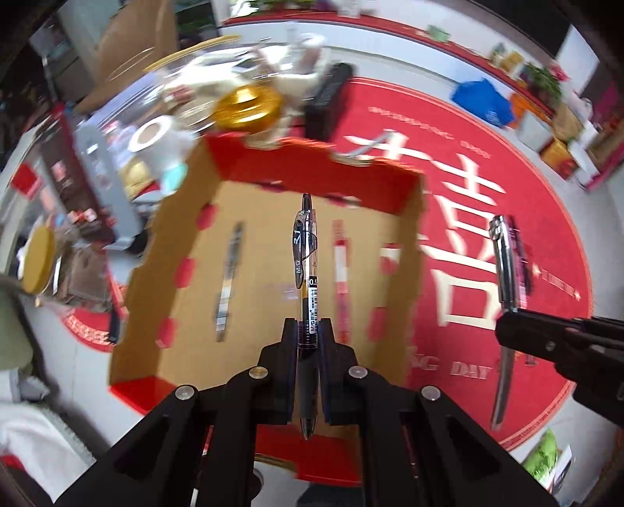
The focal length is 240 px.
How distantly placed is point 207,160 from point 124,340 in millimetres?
214

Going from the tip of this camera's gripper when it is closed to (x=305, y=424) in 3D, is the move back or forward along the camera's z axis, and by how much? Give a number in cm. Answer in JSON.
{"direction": "back", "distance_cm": 2.3}

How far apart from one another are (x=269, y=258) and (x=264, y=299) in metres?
0.045

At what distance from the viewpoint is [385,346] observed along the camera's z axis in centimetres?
21.1

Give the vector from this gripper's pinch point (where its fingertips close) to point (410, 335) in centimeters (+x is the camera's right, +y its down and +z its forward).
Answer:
(8.1, 1.9, 3.6)

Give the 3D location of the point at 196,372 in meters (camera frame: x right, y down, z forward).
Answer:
(-0.123, 0.119, 0.228)

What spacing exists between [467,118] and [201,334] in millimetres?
617

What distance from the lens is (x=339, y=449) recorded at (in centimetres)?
18.2

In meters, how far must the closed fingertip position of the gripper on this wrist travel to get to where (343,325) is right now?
0.121

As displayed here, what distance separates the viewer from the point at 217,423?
0.172 feet

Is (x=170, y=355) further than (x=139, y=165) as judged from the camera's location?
No

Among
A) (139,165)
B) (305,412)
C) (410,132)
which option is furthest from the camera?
(410,132)

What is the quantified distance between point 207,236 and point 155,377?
0.604ft

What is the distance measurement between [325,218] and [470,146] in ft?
1.096

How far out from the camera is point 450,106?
364 mm

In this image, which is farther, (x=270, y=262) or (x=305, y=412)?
(x=270, y=262)

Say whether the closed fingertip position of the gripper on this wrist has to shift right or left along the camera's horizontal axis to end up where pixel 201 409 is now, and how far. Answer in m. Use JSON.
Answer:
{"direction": "left", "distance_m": 0.034}

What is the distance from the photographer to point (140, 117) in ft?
0.793

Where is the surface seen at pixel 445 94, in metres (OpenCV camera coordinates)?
(0.856, -1.046, 0.998)

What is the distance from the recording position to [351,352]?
94 millimetres

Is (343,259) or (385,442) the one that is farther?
(343,259)

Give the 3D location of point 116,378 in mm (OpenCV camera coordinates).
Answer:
(-182, 108, 156)

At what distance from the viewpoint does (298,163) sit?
23.8 cm

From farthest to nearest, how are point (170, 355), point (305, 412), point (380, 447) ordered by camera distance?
1. point (170, 355)
2. point (305, 412)
3. point (380, 447)

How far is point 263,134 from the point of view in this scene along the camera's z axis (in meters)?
0.243

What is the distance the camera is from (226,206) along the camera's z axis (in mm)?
286

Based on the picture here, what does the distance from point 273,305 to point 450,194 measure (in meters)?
0.286
